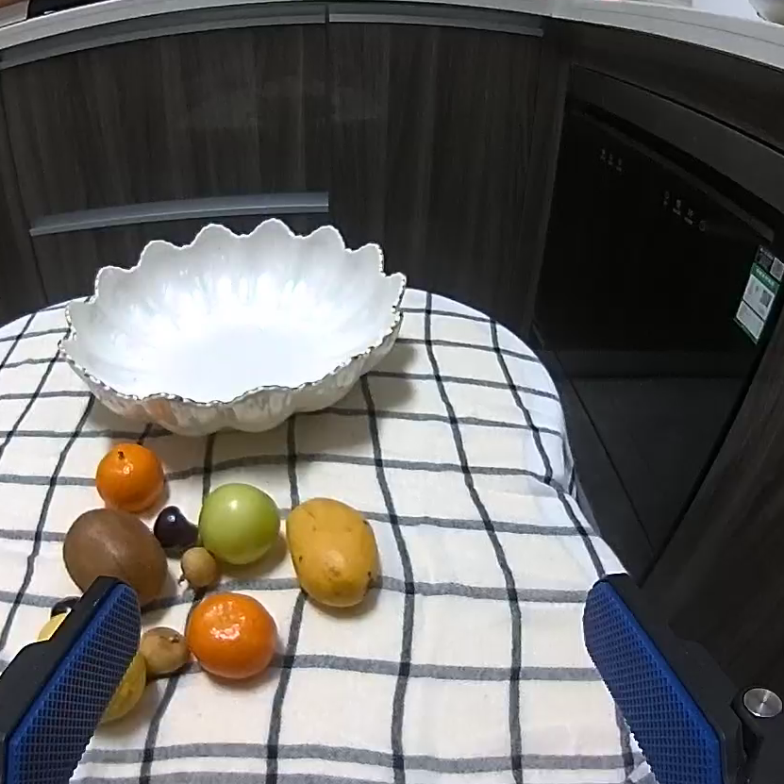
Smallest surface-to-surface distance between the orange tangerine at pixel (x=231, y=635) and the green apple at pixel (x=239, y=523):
37 mm
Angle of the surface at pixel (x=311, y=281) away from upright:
44 degrees
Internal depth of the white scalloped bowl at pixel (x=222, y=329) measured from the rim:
63 mm
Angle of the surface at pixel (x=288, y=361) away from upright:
88 degrees
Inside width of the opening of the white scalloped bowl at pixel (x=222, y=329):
272 mm
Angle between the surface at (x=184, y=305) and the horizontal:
38 degrees
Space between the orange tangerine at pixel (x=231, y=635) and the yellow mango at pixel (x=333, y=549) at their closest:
31 mm
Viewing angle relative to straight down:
53 degrees
